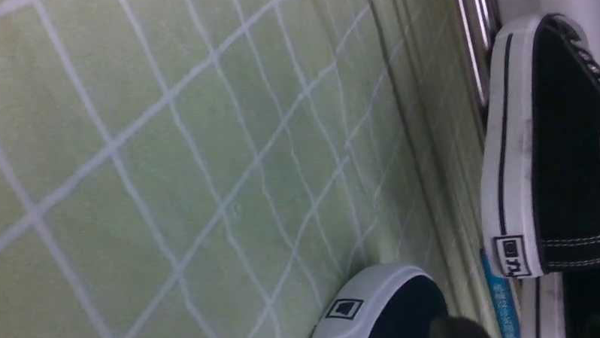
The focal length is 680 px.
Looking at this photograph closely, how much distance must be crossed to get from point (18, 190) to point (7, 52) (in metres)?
0.042

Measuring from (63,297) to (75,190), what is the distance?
0.035m

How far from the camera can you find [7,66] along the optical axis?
0.650ft

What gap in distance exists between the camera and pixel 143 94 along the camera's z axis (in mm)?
255

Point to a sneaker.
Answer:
(567, 148)

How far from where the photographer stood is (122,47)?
24.8cm

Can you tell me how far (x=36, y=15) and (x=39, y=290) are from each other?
8.6 cm

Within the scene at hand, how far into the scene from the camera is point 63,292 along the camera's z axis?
19.6cm

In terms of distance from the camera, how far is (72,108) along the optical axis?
21.8cm

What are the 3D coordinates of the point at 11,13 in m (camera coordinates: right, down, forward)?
(-0.086, -0.047, 0.203)

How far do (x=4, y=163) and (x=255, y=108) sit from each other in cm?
16.4

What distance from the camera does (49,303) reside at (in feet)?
0.624

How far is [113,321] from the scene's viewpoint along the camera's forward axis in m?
0.214

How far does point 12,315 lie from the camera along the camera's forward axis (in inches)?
7.00

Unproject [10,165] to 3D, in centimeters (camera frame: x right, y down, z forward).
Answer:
(-8.2, -0.1, 19.1)
